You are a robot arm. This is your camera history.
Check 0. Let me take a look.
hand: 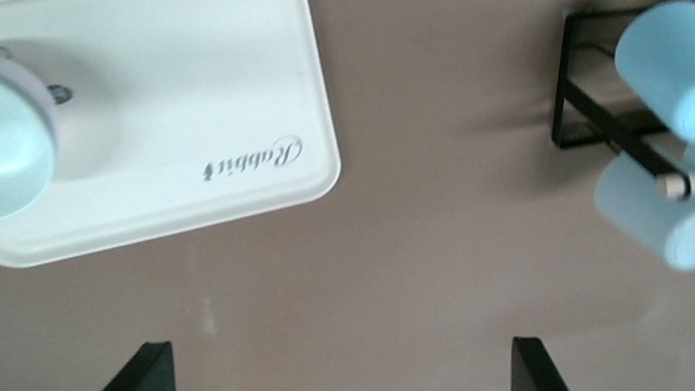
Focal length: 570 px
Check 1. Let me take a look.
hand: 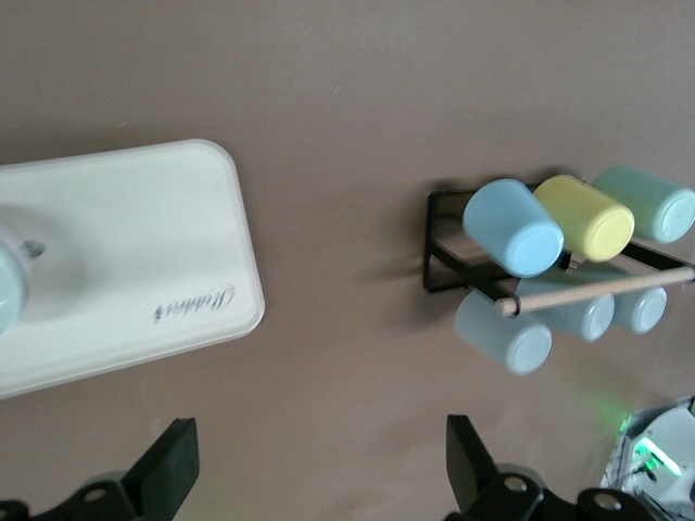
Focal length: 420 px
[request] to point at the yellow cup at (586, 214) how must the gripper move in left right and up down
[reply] Right 9.3 inches, up 3.5 inches.
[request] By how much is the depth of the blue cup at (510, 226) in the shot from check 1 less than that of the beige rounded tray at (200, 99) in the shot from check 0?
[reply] 2.8 inches.
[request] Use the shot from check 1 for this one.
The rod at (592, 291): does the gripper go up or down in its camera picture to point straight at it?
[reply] Up.
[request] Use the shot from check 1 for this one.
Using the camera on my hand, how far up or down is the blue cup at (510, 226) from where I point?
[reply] Up 3.1 inches.
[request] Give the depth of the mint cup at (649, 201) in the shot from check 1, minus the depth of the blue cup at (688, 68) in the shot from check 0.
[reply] 2.2 inches.
